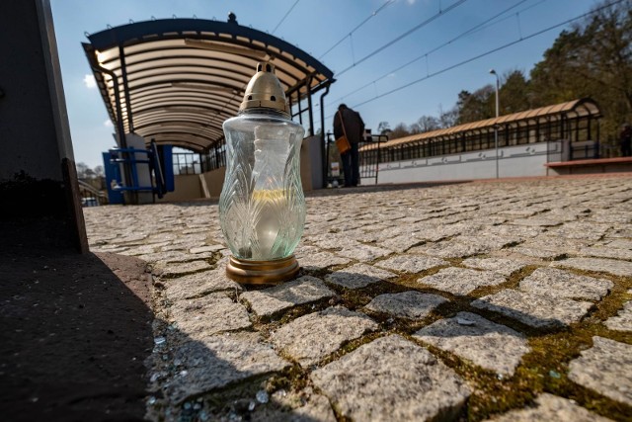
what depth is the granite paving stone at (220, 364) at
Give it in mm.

325

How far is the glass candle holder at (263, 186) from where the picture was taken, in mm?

422

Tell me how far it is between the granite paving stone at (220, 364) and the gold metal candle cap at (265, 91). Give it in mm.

287

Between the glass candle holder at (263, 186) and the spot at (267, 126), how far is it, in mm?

68

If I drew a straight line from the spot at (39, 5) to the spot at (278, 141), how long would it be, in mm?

353

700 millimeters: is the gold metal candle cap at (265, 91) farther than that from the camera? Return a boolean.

False

